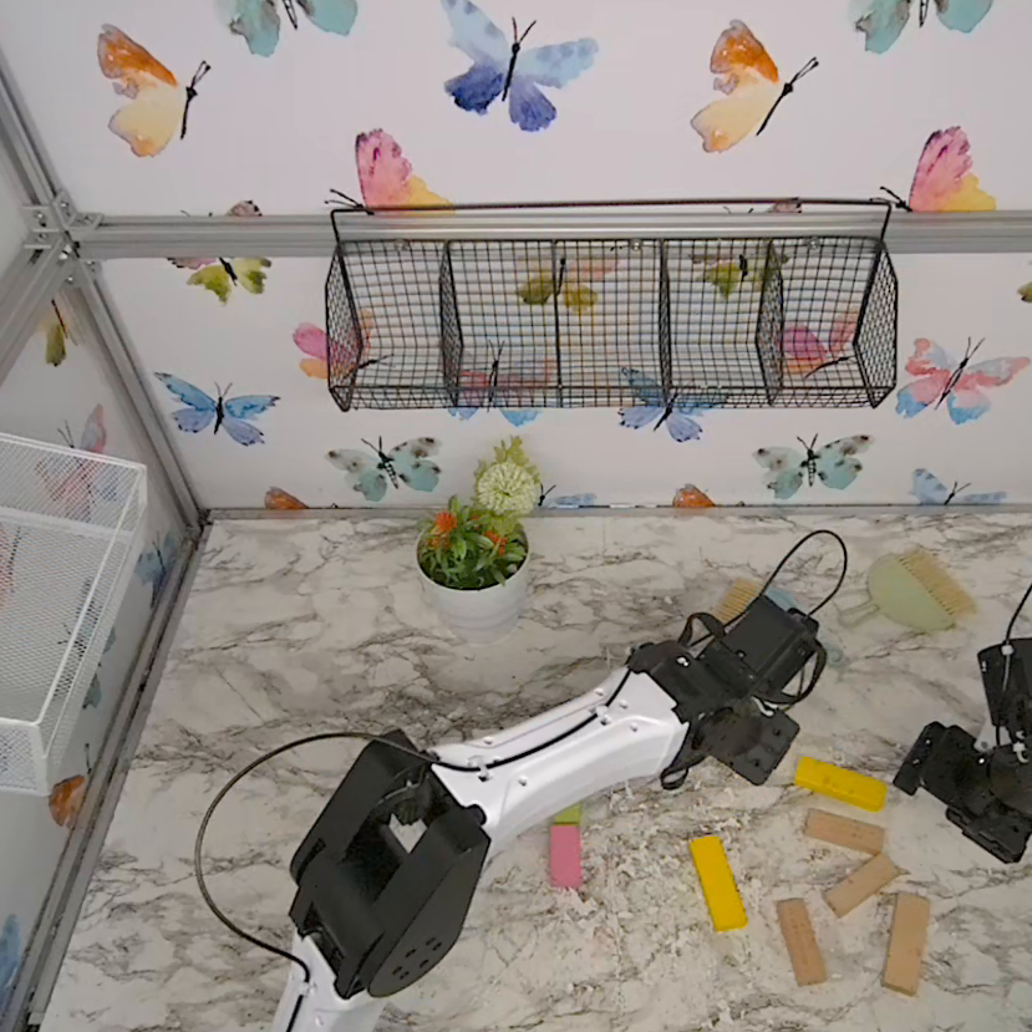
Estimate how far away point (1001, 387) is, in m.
1.131
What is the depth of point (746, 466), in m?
1.225
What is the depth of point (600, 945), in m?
0.881
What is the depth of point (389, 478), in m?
1.240
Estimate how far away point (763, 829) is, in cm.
95.8
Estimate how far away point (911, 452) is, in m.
1.192
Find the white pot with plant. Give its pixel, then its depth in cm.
(473, 549), 97.6 cm
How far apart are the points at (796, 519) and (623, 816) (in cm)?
49.0
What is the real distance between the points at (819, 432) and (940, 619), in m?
0.276
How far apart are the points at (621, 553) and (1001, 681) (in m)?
0.558
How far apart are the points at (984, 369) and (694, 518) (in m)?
0.390
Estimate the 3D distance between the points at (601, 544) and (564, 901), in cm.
47.3
